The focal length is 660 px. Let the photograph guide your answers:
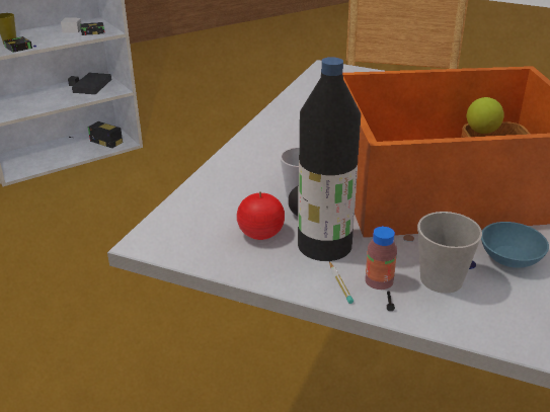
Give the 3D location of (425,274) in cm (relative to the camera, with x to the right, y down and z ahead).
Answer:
(22.2, 10.1, 95.5)

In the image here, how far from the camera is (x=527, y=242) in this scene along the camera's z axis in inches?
40.83

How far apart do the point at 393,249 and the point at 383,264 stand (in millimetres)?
26

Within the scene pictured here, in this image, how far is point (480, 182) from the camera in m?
1.041

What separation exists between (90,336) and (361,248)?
122.2 centimetres

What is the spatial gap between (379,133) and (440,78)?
0.520 ft

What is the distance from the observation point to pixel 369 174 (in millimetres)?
1011

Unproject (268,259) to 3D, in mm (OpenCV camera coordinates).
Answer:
(-9, 84, 1030)

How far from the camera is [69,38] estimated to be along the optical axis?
2673 mm

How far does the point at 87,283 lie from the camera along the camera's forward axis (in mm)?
2216

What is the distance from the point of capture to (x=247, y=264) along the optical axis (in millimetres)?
1020

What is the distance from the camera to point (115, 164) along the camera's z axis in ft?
9.489

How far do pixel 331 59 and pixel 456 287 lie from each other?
378 millimetres

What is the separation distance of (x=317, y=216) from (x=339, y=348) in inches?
41.57

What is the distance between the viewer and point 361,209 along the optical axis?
107.9cm

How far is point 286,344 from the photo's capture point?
1.966 metres

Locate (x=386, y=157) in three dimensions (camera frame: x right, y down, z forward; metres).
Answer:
(0.171, -0.074, 0.998)
